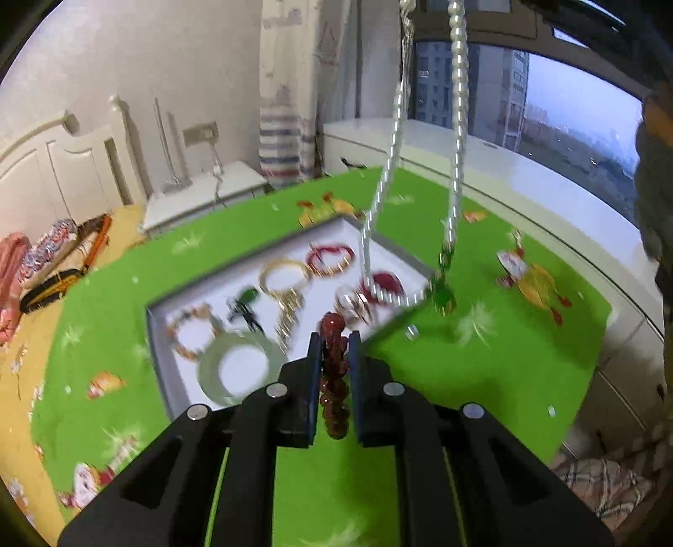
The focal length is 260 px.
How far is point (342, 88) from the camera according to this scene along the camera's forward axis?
77.0 centimetres

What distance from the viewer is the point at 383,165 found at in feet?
2.17

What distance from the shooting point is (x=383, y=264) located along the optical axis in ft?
1.06

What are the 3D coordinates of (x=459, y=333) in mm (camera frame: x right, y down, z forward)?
(129, 59, 245)

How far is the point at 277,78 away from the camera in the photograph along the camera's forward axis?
30.99 inches

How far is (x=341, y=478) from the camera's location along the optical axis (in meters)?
0.15

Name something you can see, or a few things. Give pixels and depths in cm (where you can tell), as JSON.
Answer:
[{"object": "green cartoon cloth", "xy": [484, 370], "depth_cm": 21.1}, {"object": "pale green bangle", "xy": [236, 364]}, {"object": "dark red bead bracelet", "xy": [333, 375]}, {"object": "grey tray", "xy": [162, 333], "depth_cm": 23.8}]

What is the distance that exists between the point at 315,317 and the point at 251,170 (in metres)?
1.00

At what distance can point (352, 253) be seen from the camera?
33.2cm

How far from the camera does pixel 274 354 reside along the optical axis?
0.22m

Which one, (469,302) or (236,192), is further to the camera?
(236,192)

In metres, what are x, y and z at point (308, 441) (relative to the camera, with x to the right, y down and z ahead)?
(-0.008, 0.048, 0.064)

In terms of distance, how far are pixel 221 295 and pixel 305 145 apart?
0.73 m

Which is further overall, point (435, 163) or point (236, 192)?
point (236, 192)

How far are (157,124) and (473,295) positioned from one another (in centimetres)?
134.2

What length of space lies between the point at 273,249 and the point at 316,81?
0.69m

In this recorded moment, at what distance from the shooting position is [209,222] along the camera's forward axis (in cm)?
42.5

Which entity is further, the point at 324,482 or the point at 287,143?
the point at 287,143
